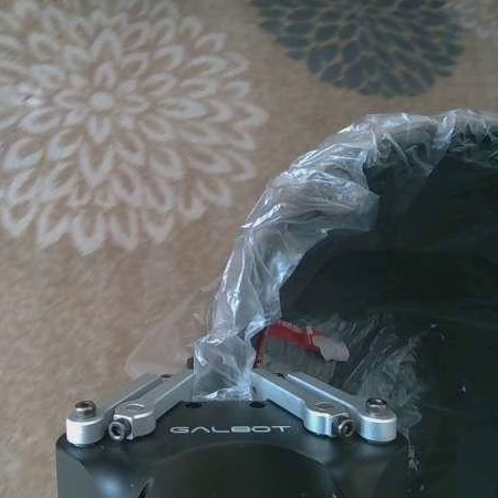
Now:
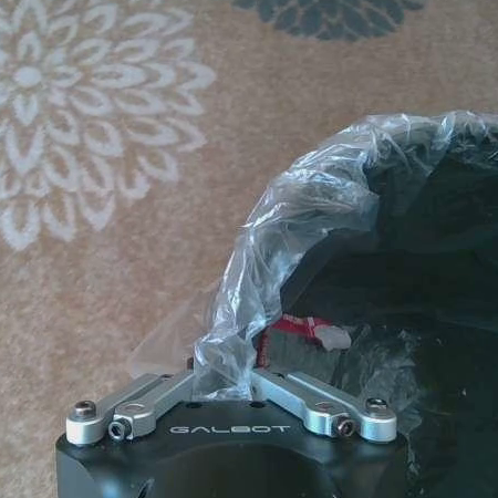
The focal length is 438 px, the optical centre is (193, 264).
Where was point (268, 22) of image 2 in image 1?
[315, 74]
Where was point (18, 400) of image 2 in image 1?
[77, 389]
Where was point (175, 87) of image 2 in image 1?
[231, 124]
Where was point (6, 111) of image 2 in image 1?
[81, 129]
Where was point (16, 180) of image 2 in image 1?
[86, 192]
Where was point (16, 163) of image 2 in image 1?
[87, 176]
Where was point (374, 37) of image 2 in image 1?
[408, 96]
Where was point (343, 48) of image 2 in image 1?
[381, 103]
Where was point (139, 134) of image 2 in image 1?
[198, 162]
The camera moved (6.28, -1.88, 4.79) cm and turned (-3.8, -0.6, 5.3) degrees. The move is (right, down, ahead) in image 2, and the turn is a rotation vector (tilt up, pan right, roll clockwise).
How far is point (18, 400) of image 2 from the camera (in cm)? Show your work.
Match in image 1: (77, 389)
Lens distortion: small
Corrected for the turn = (77, 389) rotated by (3.8, 0.6, -5.3) degrees = (94, 368)
Parallax in x = 94 - 18 = 76 px
Pixels from centre = 94 - 193 = -99 px
Depth = (focal length · move right - pixels from centre · move ahead) / parallax = (438 · 6.28 - (-99) · 4.79) / 76 = (2750.64 - (-474.21)) / 76 = 3224.85 / 76 = 42.4 cm
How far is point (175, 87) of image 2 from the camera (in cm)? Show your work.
Match in image 1: (231, 124)
Lens distortion: small
Corrected for the turn = (231, 124) rotated by (3.8, 0.6, -5.3) degrees = (222, 88)
Parallax in x = 222 - 175 = 47 px
Pixels from centre = 222 - 193 = 29 px
Depth = (focal length · move right - pixels from centre · move ahead) / parallax = (438 · 6.28 - 29 · 4.79) / 47 = (2750.64 - 138.91) / 47 = 2611.73 / 47 = 55.6 cm
